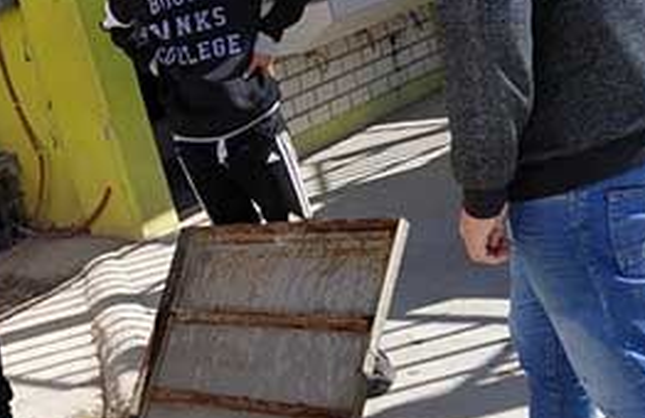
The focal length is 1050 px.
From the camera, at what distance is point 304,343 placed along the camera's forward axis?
3.13 meters

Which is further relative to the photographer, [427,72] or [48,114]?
[427,72]

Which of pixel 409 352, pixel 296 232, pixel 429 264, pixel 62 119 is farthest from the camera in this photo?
pixel 62 119

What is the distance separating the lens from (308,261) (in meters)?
3.21

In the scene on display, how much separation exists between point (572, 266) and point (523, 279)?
0.89 feet

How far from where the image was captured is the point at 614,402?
82.7 inches

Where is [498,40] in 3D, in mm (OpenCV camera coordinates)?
(281, -272, 1816)

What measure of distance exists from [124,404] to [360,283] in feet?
4.34

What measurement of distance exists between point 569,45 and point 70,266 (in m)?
4.26

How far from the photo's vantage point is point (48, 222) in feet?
21.1

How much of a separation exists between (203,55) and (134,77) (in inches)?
97.3

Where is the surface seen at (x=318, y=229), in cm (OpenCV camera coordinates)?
(-1, 6, 319)

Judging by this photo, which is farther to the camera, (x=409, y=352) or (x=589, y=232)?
(x=409, y=352)

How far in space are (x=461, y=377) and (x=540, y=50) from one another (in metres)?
1.86

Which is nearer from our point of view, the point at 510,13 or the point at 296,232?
the point at 510,13

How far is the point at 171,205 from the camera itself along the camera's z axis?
610cm

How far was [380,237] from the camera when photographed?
10.1 feet

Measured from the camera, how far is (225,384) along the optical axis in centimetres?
325

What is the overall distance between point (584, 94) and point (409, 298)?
252 cm

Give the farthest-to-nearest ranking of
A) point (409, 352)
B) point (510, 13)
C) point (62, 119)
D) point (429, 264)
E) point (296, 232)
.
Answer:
1. point (62, 119)
2. point (429, 264)
3. point (409, 352)
4. point (296, 232)
5. point (510, 13)

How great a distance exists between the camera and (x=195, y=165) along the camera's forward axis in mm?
3750

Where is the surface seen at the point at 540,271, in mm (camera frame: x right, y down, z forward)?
(406, 122, 2073)

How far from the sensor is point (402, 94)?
8304 millimetres
